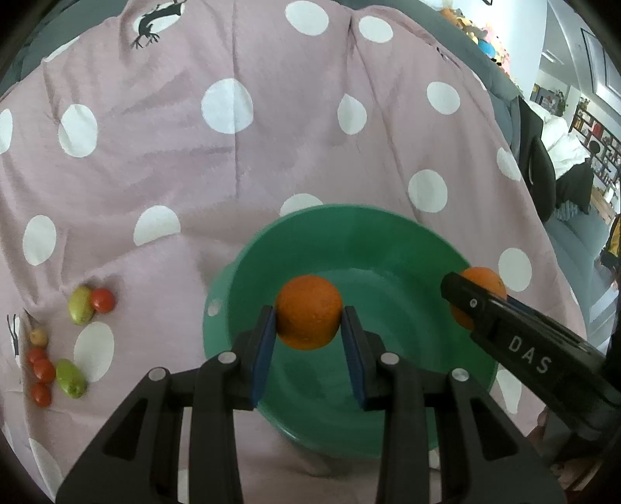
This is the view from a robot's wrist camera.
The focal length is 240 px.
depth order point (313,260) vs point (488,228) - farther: point (488,228)
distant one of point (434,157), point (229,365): point (434,157)
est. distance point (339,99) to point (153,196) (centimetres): 29.5
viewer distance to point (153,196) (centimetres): 25.0
